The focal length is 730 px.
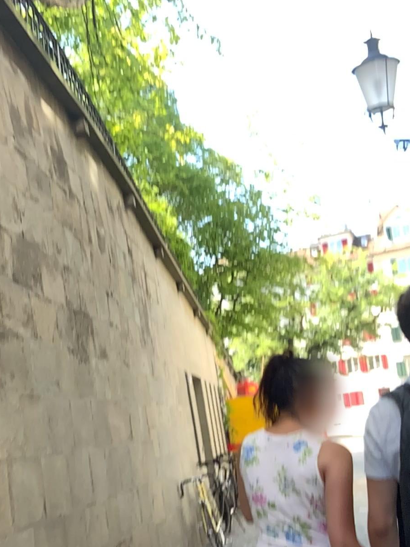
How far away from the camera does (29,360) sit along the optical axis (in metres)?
4.13

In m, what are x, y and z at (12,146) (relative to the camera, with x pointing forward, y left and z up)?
(4.63, 1.21, 0.80)

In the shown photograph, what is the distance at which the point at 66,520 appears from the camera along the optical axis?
4.23 meters

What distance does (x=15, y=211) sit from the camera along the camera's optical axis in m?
4.39

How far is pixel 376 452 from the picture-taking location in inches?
78.9

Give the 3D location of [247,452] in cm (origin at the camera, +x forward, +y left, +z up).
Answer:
(232, -14, -57)

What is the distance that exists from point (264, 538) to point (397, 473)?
1.72ft

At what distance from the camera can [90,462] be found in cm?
484

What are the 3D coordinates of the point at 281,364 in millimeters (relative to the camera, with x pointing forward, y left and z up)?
(2365, -246, -293)

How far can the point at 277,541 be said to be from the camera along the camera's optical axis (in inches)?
87.3

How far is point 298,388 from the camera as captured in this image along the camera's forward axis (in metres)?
2.31

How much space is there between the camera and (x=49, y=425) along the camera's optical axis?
4234 mm

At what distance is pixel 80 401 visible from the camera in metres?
4.89
